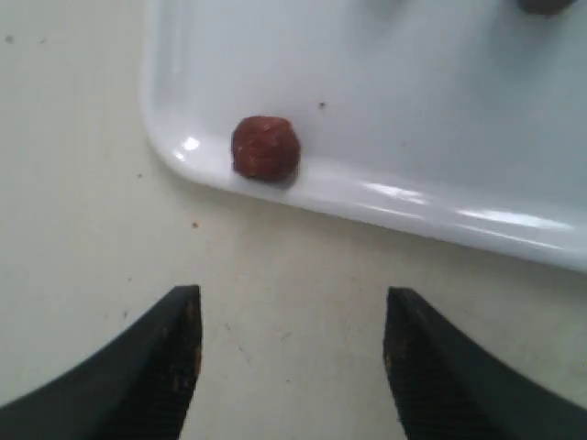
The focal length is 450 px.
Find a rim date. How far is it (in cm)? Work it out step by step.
Pixel: (264, 148)
Endpoints: (231, 142), (300, 155)
Size in the image = √((300 − 231)² + (155 − 142)²) = 70 px
Real size ≈ 2.7 cm
Distance = focal length × real size ÷ size in the image = 450 × 2.7 ÷ 70 = 17.4 cm
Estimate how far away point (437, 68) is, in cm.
16.4
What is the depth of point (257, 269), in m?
0.21
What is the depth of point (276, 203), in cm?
20.1
